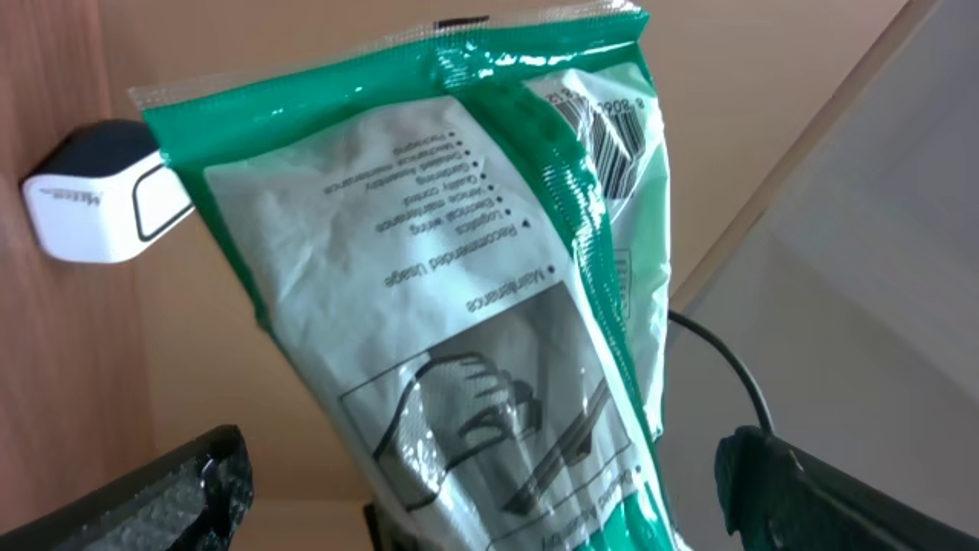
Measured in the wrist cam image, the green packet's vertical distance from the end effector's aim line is four centimetres up.
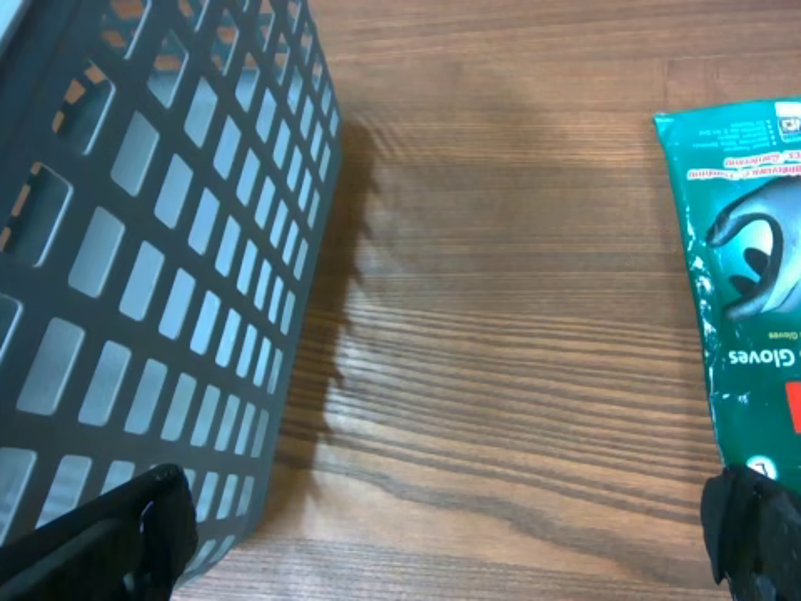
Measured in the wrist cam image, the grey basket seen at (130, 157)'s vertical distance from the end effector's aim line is four centimetres up.
